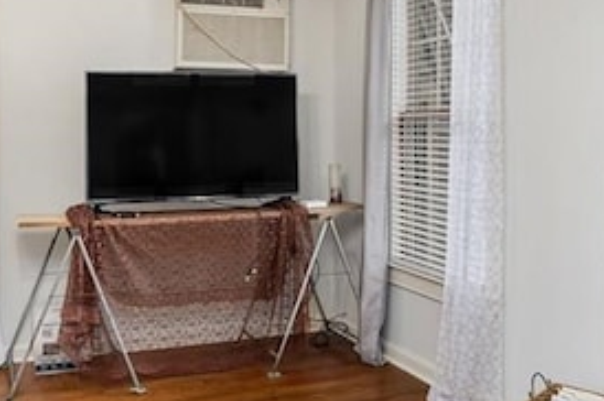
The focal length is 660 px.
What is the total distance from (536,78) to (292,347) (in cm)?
210

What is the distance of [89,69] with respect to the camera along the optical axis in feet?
11.9

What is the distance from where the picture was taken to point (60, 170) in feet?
12.0

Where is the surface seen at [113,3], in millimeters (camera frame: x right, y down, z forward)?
(-1110, -1159, 3673)

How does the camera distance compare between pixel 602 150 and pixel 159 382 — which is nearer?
pixel 602 150

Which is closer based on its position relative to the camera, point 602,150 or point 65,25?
point 602,150

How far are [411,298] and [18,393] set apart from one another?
2.12 meters

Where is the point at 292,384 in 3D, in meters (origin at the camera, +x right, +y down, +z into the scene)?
(-0.08, 0.94, 3.58)

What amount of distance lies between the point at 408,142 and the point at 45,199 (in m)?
2.08

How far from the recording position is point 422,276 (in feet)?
12.2

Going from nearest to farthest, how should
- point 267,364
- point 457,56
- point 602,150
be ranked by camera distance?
point 602,150
point 457,56
point 267,364

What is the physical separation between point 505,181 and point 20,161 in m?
2.51

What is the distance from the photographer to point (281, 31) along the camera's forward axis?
13.3 ft

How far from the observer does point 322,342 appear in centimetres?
427

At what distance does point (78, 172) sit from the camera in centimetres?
370

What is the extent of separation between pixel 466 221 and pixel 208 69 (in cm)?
169

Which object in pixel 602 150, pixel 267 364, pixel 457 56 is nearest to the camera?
pixel 602 150

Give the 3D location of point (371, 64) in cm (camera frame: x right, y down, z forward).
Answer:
(37, -77, 378)

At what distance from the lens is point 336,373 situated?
3783 mm

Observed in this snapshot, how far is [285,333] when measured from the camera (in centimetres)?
385

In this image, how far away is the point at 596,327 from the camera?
9.12 ft

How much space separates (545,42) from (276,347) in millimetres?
2268

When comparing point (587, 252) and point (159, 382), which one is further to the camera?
point (159, 382)
